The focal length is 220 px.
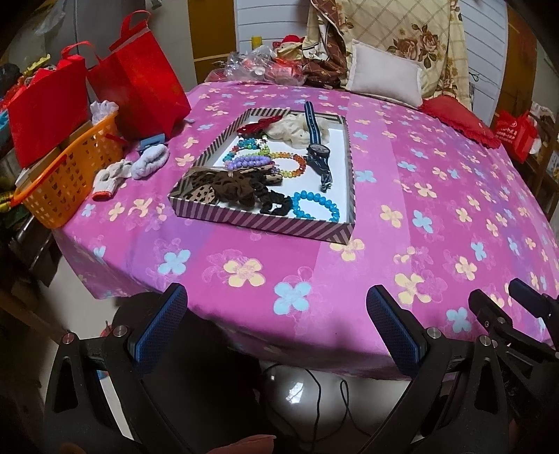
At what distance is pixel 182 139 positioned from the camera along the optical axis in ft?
1.405

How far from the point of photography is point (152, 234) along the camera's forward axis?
25.4 cm

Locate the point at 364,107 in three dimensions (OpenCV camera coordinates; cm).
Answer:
(29.2, -39.8, 58.6)

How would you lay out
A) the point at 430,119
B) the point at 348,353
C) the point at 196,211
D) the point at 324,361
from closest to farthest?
the point at 348,353 < the point at 324,361 < the point at 196,211 < the point at 430,119

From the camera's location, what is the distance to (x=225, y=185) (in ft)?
0.865

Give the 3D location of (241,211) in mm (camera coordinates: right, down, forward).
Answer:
(-39, -19, 237)

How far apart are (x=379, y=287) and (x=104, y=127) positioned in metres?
0.530

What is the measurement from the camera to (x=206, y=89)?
67.3 cm

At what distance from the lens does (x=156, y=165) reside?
35.0 cm

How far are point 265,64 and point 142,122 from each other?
2.609 ft

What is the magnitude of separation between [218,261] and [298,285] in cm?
9.1

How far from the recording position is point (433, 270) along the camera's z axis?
21.1 centimetres

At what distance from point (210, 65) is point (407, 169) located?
1445 mm

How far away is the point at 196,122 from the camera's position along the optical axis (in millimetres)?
509

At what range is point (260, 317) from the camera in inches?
7.46

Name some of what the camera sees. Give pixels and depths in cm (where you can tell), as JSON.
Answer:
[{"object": "blue-strapped watch", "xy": [318, 150], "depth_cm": 34.9}, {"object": "leopard-print hair band", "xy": [199, 190]}, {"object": "striped tray", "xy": [259, 222], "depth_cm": 24.4}]

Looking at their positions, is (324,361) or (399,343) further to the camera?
(324,361)

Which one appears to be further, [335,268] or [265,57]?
[265,57]
